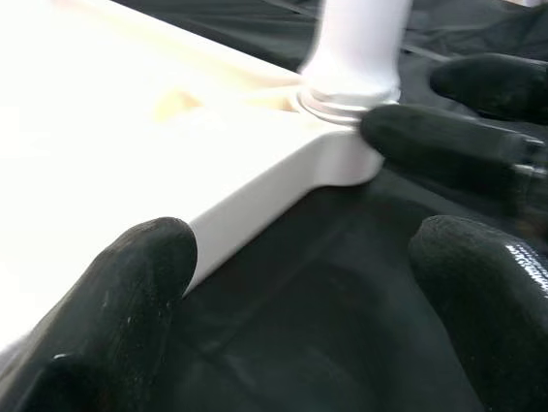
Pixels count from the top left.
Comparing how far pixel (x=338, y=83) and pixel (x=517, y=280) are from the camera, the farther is pixel (x=338, y=83).
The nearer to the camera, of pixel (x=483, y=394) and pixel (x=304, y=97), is pixel (x=483, y=394).
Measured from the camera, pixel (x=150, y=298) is 0.071 metres away.
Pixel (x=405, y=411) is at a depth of 0.132 metres.
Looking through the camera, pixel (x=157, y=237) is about 0.081 metres away.
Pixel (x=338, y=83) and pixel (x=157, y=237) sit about 0.124 metres from each other.
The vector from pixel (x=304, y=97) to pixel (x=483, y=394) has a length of 0.145 metres.
